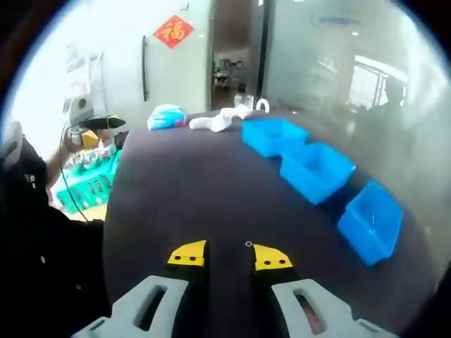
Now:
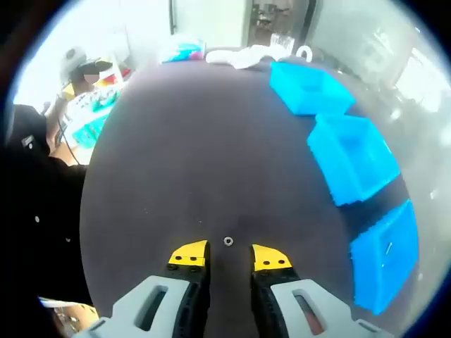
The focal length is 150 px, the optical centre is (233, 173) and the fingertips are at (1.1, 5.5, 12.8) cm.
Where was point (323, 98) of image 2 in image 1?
[285, 139]
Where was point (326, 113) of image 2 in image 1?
[290, 150]
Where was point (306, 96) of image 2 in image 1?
[272, 142]
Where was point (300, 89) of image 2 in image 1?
[267, 137]
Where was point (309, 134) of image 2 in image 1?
[280, 168]
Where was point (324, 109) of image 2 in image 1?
[287, 147]
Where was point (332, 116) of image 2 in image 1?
[293, 150]
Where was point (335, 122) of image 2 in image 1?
[296, 153]
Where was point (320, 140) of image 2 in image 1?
[289, 168]
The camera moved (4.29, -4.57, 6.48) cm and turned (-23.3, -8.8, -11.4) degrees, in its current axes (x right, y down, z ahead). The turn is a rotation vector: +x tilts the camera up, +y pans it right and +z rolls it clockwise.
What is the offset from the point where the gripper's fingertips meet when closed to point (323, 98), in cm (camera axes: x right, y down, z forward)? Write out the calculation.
Same point in image 1: (285, 139)
Lens distortion: too large to triangulate
Estimated depth ≈ 20.2 cm
Right of the camera ≈ 15.6 cm
Down from the camera ≈ -13.2 cm
Offset = (right, down, depth) - fingertips = (15.6, -13.2, 20.2) - (1.1, 5.5, 12.8) = (14.5, -18.7, 7.4) cm
Is that point where the fingertips would close? no
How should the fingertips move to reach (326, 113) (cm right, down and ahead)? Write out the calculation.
Same point in image 1: (290, 150)
Lens distortion: too large to triangulate
Estimated depth ≈ 23.6 cm
Right of the camera ≈ 18.4 cm
Down from the camera ≈ -12.0 cm
Offset = (right, down, depth) - fingertips = (18.4, -12.0, 23.6) - (1.1, 5.5, 12.8) = (17.3, -17.5, 10.8) cm
Is that point where the fingertips would close? no
